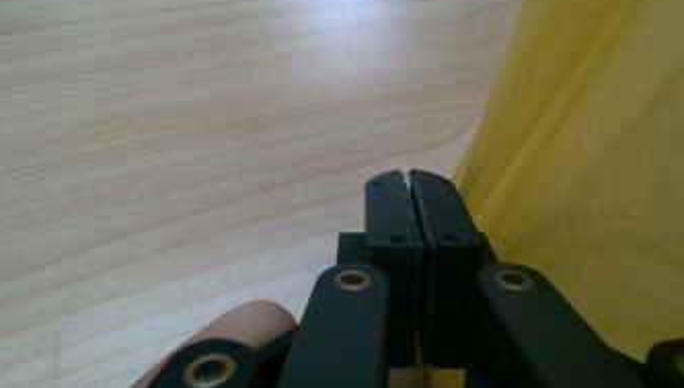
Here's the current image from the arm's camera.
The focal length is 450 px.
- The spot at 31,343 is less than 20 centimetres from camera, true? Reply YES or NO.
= YES.
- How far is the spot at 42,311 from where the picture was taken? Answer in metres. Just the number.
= 0.113
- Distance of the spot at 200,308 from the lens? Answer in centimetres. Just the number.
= 11.1
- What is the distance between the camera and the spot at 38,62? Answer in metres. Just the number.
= 0.156
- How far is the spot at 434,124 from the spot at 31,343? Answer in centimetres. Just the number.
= 12.0
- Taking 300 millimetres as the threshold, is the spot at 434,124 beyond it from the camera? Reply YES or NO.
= NO.
